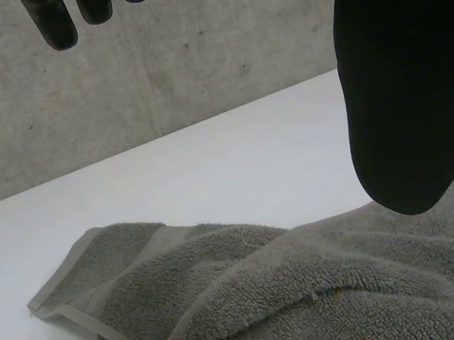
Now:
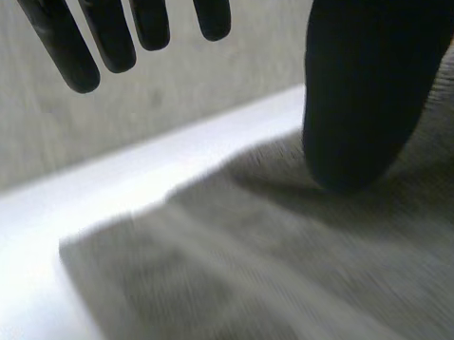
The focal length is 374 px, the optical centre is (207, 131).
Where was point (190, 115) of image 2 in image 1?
[273, 83]
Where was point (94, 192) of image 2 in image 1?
[202, 159]
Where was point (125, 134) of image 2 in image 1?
[217, 102]
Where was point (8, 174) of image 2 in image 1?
[125, 136]
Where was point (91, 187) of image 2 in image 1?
[198, 154]
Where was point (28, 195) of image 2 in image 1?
[144, 155]
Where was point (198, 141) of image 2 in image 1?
[284, 112]
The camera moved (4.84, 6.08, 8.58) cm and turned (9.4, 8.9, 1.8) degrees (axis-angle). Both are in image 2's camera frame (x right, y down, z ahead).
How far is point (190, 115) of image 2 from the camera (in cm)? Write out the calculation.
In image 1: (273, 83)
Lens distortion: small
With the camera's turn undone = (273, 83) rotated by (-9.4, -8.9, -1.8) degrees = (213, 144)
Parallax in y = 144 - 115 = 29 px
Pixels from centre = 144 - 131 = 13 px
Depth = (focal length * move down - pixels from centre * move ahead) / parallax = (374 * 6.08 - 13 * 8.58) / 29 = (2273.92 - 111.54) / 29 = 2162.38 / 29 = 74.6 cm
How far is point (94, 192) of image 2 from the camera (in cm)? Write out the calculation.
In image 1: (202, 159)
Lens distortion: small
With the camera's turn undone = (202, 159) rotated by (-9.4, -8.9, -1.8) degrees = (144, 224)
Parallax in x = 144 - 94 = 50 px
Pixels from centre = 144 - 207 = -63 px
Depth = (focal length * move right - pixels from centre * move ahead) / parallax = (374 * 4.84 - (-63) * 8.58) / 50 = (1810.16 - (-540.54)) / 50 = 2350.7 / 50 = 47.0 cm
